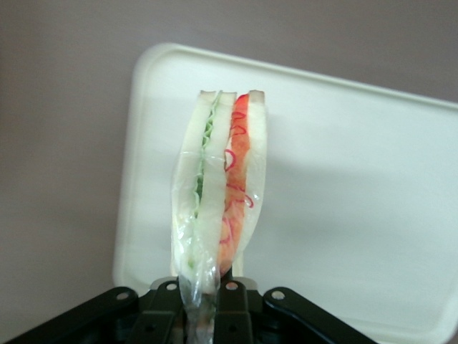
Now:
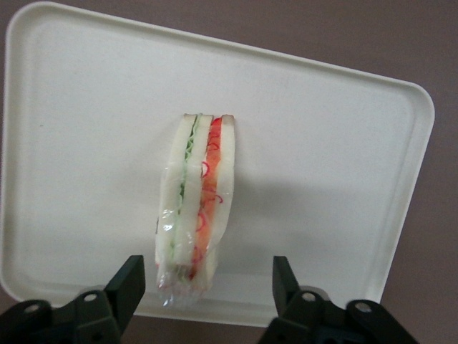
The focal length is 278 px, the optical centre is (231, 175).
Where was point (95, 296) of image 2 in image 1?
on the gripper
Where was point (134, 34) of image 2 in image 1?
[248, 70]
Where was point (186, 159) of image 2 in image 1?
moved
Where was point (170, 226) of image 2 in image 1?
moved
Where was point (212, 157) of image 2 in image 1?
moved
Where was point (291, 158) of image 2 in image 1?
[382, 184]
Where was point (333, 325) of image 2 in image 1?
on the gripper
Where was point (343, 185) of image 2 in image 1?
[430, 211]
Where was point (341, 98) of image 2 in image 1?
[438, 129]
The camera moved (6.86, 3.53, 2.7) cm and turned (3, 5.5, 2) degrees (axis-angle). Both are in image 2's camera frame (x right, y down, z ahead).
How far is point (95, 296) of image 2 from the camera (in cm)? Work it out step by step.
Same point in image 1: it moves with the camera, so can't triangulate
Depth by eye: about 11.0 cm
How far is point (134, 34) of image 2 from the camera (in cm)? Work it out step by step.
Same point in image 1: (248, 70)
Lens distortion: small
Without the rotation = (248, 70) rotated by (-3, -5.5, -2) degrees = (218, 86)
Disparity in x = 218 - 134 = 84 px
Pixels from centre = 218 - 231 = -13 px
Depth = (focal length * move right - pixels from centre * move ahead) / disparity = (278 * 6.86 - (-13) * 2.7) / 84 = (1907.08 - (-35.1)) / 84 = 1942.18 / 84 = 23.1 cm
